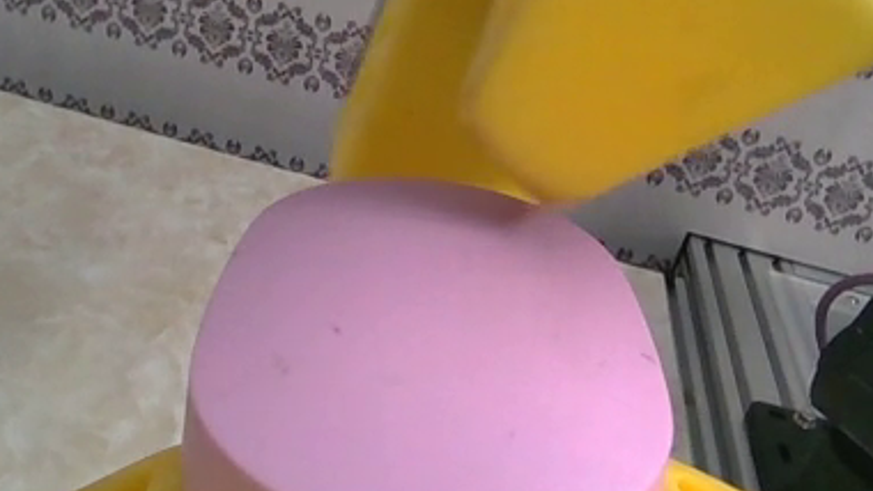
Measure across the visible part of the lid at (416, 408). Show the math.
Physical span ≈ 3.7 cm
Opposite edges: (190, 371), (666, 450)
Span in the image = sqrt((666 - 190)^2 + (450 - 371)^2) = 483 px
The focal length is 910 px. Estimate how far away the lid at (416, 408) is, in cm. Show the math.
Distance from the camera = focal length * physical span / span in the image = 910 * 3.7 / 483 = 7.0 cm
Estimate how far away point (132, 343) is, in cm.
51.5
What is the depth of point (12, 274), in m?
0.543
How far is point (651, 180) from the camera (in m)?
0.754
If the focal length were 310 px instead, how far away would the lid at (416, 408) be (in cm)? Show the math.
Distance from the camera = focal length * physical span / span in the image = 310 * 3.7 / 483 = 2.4 cm
